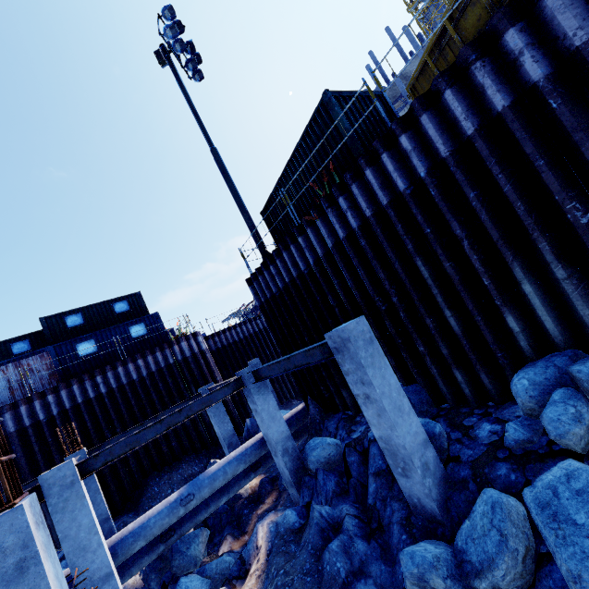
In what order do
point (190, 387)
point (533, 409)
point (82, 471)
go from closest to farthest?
point (533, 409) → point (82, 471) → point (190, 387)

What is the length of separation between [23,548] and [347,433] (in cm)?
743

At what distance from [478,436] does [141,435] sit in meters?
7.68

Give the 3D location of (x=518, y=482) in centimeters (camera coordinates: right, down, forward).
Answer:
(337, 283, 445)

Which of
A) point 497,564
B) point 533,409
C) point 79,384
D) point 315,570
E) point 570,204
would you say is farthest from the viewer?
point 79,384

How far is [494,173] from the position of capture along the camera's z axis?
16.4 ft

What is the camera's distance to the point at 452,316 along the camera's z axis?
6.24 metres

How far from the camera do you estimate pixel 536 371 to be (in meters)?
4.93

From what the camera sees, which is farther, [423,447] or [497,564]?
[423,447]

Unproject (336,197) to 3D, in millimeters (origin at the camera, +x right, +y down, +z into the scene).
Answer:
(1083, -2532, 7714)

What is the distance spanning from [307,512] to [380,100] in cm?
1206

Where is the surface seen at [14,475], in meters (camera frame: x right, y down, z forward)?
(-2.82, 1.83, 2.99)

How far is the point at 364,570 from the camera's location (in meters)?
5.24

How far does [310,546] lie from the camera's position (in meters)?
6.32

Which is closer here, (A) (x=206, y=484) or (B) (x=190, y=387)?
(A) (x=206, y=484)

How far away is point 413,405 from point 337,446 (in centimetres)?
246

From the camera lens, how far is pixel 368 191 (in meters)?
7.01

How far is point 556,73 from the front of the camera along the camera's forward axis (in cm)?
420

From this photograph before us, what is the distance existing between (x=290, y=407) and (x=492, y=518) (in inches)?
780

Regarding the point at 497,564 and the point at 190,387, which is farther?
the point at 190,387

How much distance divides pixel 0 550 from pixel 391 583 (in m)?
5.40

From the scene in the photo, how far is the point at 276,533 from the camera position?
297 inches

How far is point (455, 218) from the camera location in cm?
566
